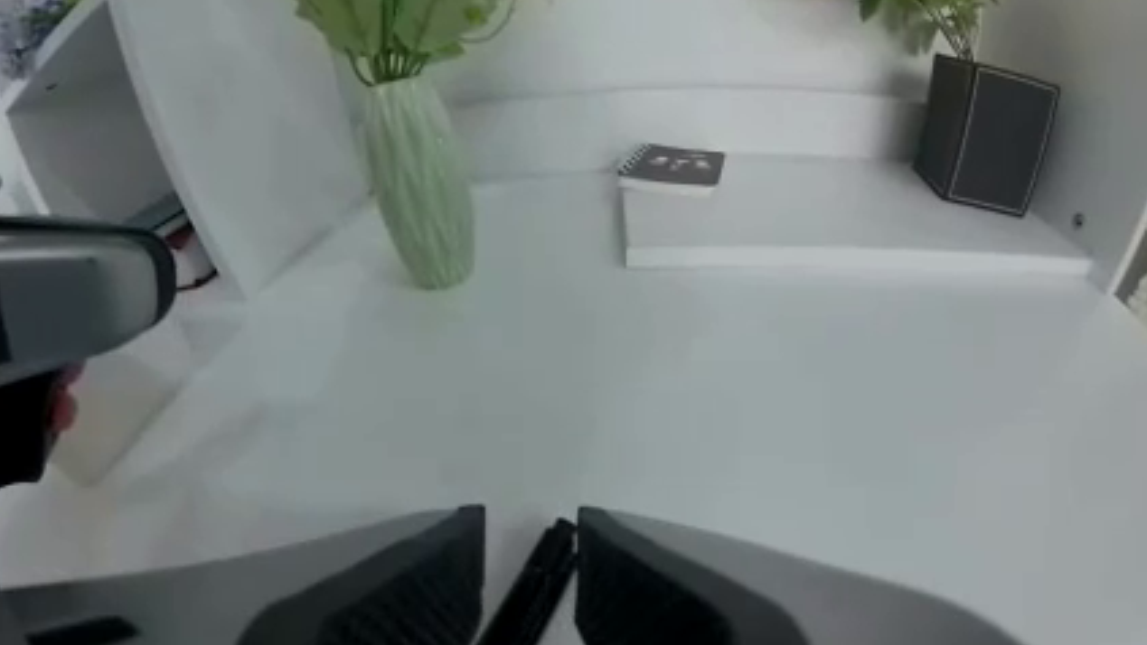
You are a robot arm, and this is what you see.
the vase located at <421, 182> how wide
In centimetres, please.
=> ~5.3 centimeters.
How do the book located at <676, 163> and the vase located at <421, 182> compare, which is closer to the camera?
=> The vase.
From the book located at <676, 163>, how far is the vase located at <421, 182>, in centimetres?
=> ~23.1 centimeters.
